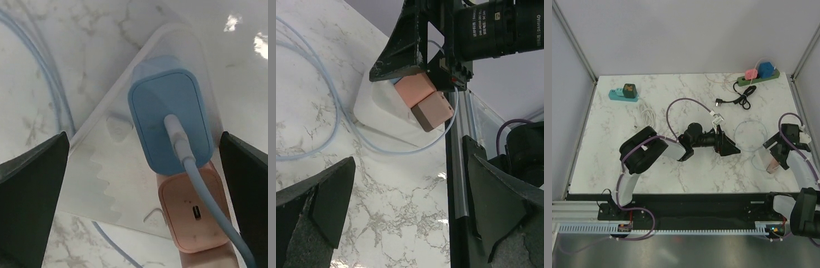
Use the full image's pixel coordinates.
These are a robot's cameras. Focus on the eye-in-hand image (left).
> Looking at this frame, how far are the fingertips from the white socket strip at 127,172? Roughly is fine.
7 centimeters from the fingertips.
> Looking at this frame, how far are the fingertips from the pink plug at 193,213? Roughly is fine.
5 centimeters from the fingertips.
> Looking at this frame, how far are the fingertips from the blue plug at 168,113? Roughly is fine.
3 centimeters from the fingertips.
